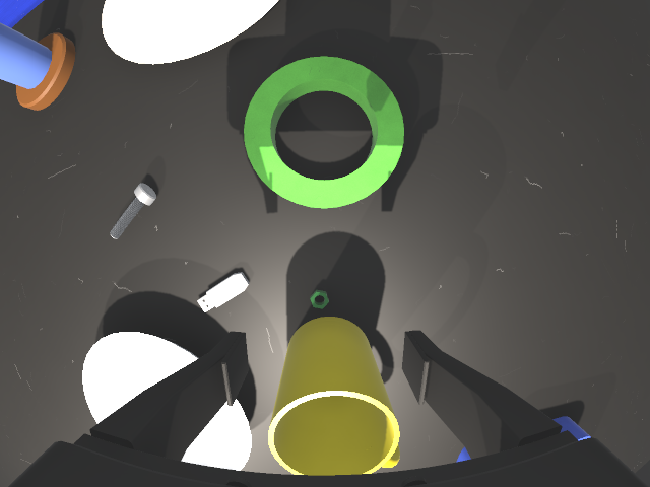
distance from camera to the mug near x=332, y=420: 0.205 m
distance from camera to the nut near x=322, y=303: 0.241 m
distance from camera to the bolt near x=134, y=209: 0.223 m
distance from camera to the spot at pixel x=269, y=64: 0.225 m
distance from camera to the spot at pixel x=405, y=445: 0.263 m
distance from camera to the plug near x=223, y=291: 0.236 m
